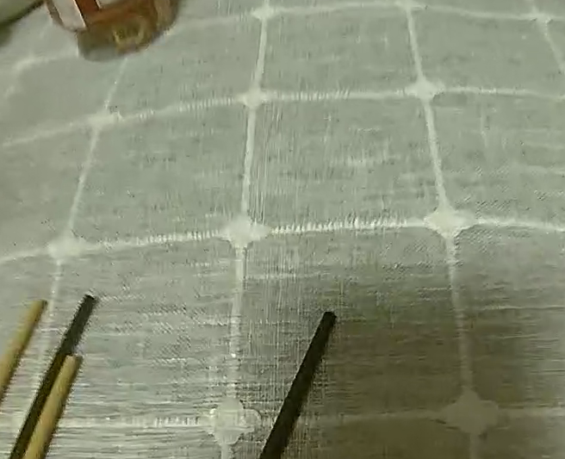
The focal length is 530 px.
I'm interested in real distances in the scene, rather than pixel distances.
Operator: From point 449,109, how far is point 352,15?
Robot: 8.3 centimetres
Operator: Next: point 489,195 or point 84,158, which is closer to the camera?
Robot: point 489,195
Operator: From the camera's point of view, is point 449,109 more than 43 centimetres away? (yes/no)
Robot: no
